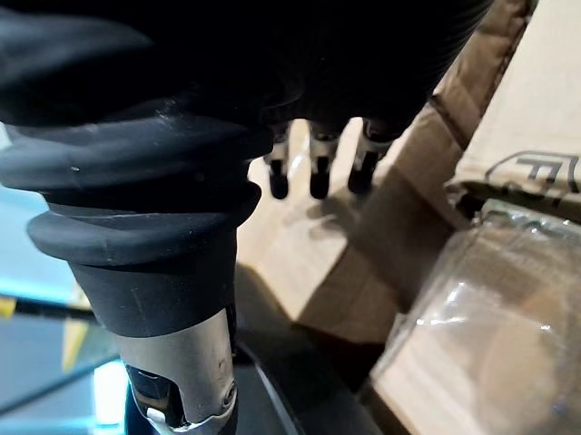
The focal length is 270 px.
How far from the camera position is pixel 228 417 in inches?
4.27

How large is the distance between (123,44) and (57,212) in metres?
0.039

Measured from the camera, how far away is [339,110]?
0.291 ft

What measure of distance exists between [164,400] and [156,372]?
0.013 m

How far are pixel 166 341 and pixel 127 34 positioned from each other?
7.2cm

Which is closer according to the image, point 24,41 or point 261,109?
point 24,41

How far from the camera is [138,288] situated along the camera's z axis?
6.7 cm

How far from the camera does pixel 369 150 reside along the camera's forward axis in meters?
0.143

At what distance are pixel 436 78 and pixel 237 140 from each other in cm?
6.1

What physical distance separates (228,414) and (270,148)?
10.1 cm

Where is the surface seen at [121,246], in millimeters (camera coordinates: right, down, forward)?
(-34, 3, 57)

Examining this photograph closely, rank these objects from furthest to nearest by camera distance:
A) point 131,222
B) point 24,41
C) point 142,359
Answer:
point 142,359
point 131,222
point 24,41

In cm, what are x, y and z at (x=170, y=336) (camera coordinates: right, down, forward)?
(-3.2, 3.0, 7.7)

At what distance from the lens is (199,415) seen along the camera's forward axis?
0.316ft

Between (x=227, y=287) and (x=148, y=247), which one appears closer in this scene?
(x=148, y=247)

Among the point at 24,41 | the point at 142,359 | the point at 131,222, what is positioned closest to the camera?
the point at 24,41

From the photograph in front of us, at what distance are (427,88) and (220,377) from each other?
0.113 metres

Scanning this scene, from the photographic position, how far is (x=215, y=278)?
0.074 meters

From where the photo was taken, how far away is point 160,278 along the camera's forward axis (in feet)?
0.217

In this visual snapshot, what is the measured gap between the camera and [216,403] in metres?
0.097

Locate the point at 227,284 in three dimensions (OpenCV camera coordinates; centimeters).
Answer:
(-1.6, 1.6, 8.0)

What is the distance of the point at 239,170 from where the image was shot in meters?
0.064
